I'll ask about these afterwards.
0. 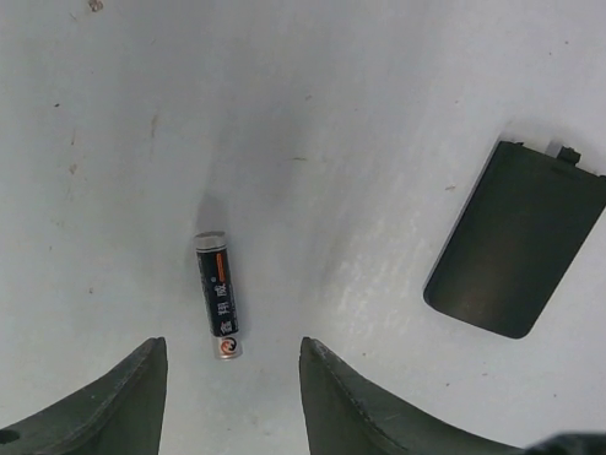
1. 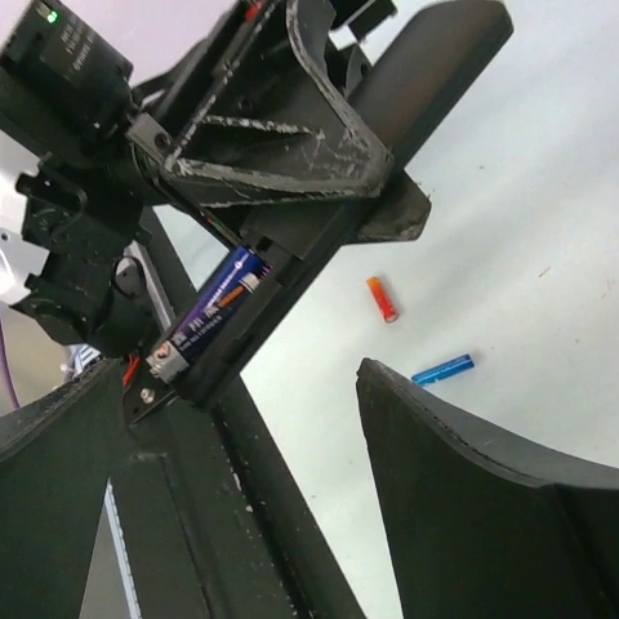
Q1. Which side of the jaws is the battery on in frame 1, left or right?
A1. left

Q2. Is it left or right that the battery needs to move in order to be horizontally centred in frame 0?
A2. right

